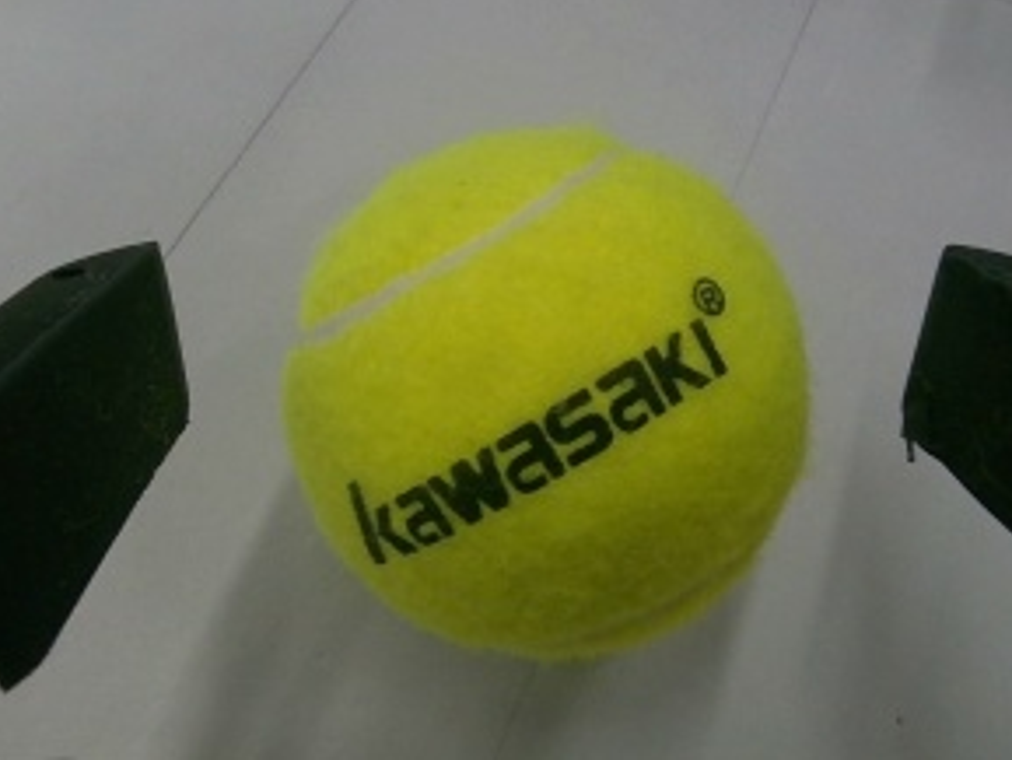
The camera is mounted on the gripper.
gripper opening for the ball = 2.3 inches
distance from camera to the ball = 2.8 inches
